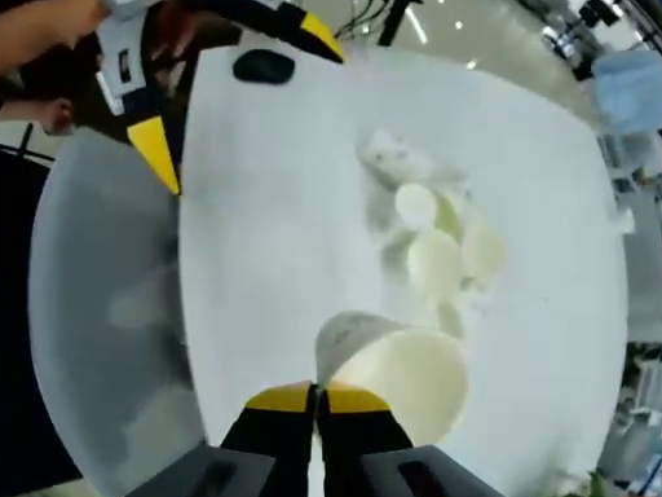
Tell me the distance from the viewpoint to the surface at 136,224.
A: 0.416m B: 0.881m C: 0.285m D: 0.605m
C
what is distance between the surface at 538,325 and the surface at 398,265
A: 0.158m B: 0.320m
B
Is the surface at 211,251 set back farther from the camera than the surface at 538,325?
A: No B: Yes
A
